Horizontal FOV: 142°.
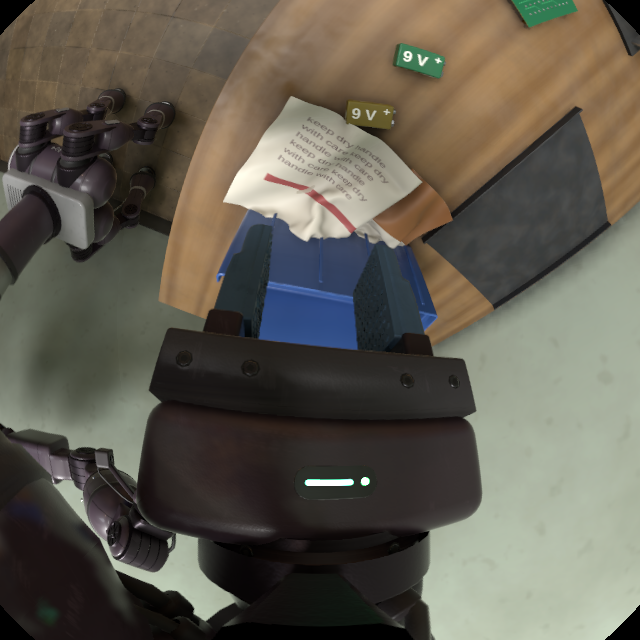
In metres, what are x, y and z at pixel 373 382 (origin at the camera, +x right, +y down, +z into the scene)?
(0.014, 0.017, 0.067)

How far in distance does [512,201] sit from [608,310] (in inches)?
10.66

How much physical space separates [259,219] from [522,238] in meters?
0.387

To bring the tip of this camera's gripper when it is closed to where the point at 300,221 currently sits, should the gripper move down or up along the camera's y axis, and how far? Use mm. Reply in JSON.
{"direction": "up", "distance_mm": 85}

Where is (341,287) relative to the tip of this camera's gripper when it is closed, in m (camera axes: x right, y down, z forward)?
(0.022, -0.003, 0.120)

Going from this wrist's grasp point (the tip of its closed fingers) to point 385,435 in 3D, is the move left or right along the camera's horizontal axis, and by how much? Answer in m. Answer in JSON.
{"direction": "right", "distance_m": 0.018}

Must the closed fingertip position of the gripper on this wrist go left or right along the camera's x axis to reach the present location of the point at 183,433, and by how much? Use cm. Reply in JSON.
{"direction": "left", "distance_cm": 2.9}

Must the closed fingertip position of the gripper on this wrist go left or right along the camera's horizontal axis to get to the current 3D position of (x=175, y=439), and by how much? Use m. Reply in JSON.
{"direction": "left", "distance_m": 0.031}

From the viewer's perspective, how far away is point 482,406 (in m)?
0.417

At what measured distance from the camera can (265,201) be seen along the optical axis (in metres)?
0.288

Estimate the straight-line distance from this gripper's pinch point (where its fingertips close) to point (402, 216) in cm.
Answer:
20.2

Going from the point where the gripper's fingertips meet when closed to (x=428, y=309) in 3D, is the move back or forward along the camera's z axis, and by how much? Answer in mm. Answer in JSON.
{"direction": "forward", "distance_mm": 138}

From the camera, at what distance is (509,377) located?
389 millimetres

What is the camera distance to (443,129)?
0.202 meters

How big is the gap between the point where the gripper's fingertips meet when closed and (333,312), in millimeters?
291

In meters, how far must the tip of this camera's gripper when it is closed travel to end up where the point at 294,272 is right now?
0.119

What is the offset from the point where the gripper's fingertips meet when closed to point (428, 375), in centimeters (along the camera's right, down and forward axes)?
(3.4, 4.6, -5.6)

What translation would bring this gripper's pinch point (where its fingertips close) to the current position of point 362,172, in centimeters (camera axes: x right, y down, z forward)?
(4.7, -13.1, 11.8)

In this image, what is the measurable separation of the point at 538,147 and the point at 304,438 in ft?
1.212

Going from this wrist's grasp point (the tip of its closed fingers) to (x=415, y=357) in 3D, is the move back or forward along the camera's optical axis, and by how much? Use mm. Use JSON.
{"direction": "back", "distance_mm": 53}
